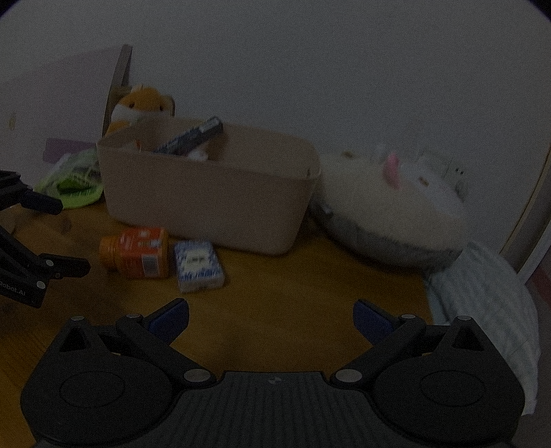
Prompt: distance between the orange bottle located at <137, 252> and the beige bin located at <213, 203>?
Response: Approximately 9.8 centimetres.

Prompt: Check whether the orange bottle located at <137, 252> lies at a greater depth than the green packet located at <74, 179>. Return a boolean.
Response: False

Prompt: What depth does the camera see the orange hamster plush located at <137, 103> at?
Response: Approximately 37.2 centimetres.

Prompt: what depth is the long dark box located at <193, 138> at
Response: Approximately 37.4 centimetres.

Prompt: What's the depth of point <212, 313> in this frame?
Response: Approximately 24.7 centimetres.

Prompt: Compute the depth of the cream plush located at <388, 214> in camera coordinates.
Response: Approximately 29.2 centimetres.

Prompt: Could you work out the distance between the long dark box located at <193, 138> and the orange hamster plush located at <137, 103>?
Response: Approximately 14.5 centimetres.

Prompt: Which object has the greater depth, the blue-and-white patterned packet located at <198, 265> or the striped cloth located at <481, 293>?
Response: The striped cloth.

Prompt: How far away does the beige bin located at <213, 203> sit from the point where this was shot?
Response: Approximately 27.9 centimetres.

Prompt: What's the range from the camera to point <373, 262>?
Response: Approximately 37.3 centimetres.

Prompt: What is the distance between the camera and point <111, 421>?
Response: Approximately 3.5 centimetres.

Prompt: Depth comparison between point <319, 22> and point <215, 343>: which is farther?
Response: Point <319, 22>.

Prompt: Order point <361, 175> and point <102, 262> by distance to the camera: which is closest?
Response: Point <102, 262>.

